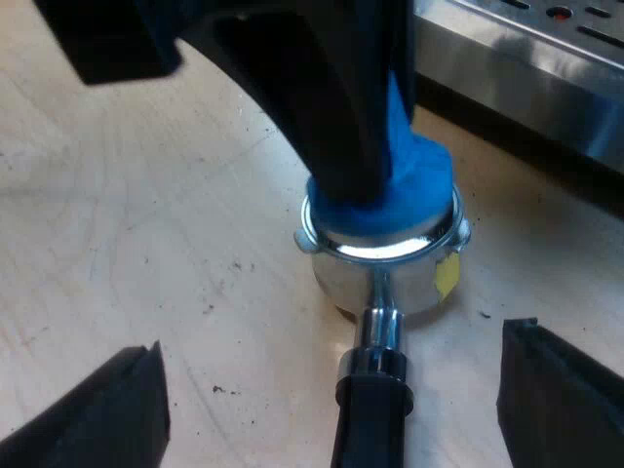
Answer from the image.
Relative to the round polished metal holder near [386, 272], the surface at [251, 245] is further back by 0.06 m.
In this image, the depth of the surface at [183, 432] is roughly 0.21 m.
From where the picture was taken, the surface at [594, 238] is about 0.25 m away.
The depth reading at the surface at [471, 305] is 0.23 m.
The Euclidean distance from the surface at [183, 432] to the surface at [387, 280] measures 0.09 m.
